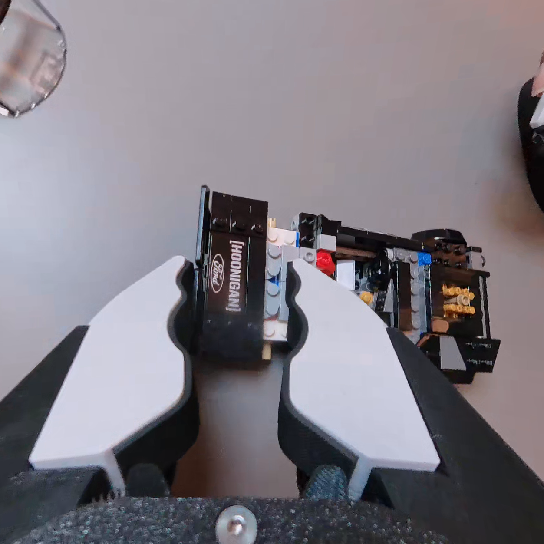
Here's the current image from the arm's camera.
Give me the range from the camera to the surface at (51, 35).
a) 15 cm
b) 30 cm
a
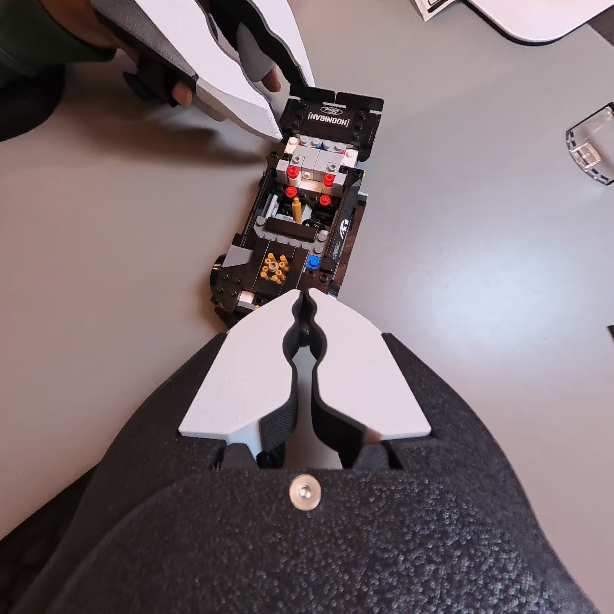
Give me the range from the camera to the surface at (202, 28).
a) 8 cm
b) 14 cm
b
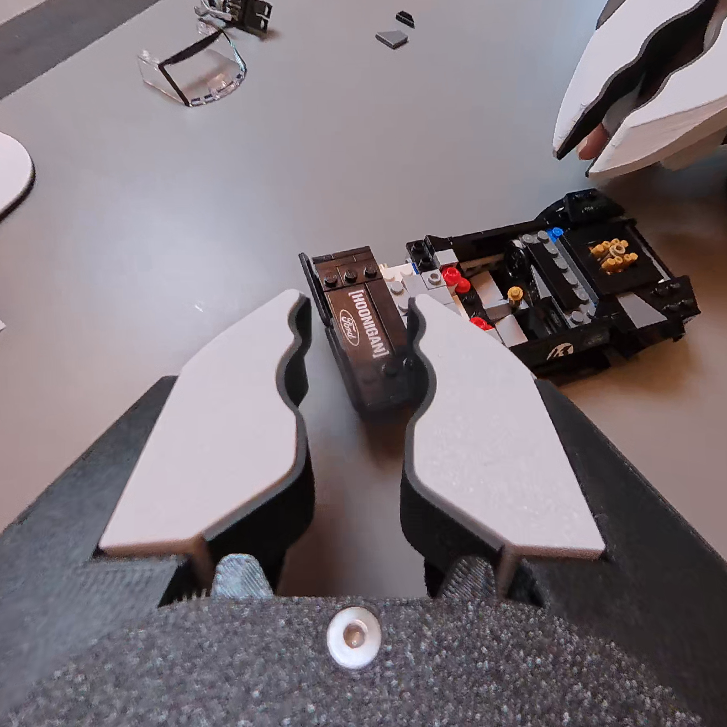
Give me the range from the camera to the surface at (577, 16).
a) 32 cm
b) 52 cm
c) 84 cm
a
